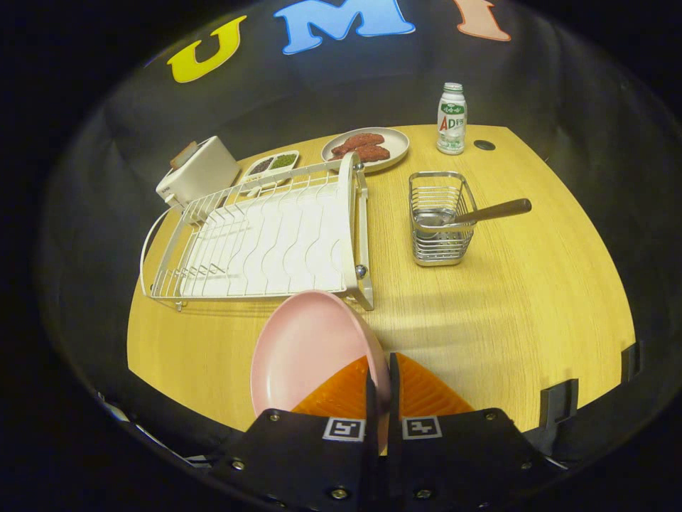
Where in the image do you see a rack, and how far from the camera (in metres)? (265, 242), 0.390 m
Give a pixel on the pink plate, and its distance along the optical axis in metres. (300, 348), 0.208 m
The spoon at pixel (485, 211) and the point at (450, 403): distance? roughly 0.180 m
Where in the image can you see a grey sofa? I don't see the grey sofa anywhere in the frame.
